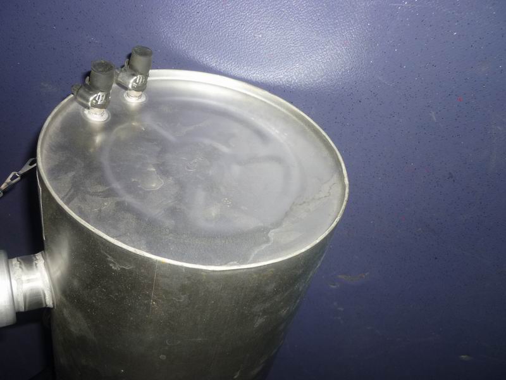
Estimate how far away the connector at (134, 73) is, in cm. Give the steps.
Opposite edges: (140, 45), (127, 100)
Real size ≈ 6.1 cm
Size in pixels = sqrt((140 - 127)^2 + (100 - 45)^2) = 57 px
Focal length ≈ 480 px
Depth = focal length * real size / size in pixels = 480 * 6.1 / 57 = 51.4 cm
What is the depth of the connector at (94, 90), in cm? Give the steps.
Opposite edges: (101, 60), (91, 120)
Real size ≈ 6.2 cm
Size in pixels = sqrt((101 - 91)^2 + (120 - 60)^2) = 61 px
Depth = focal length * real size / size in pixels = 480 * 6.2 / 61 = 48.8 cm
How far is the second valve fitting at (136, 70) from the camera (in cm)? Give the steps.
Opposite edges: (141, 45), (130, 101)
Real size ≈ 6.3 cm
Size in pixels = sqrt((141 - 130)^2 + (101 - 45)^2) = 57 px
Depth = focal length * real size / size in pixels = 480 * 6.3 / 57 = 53.1 cm
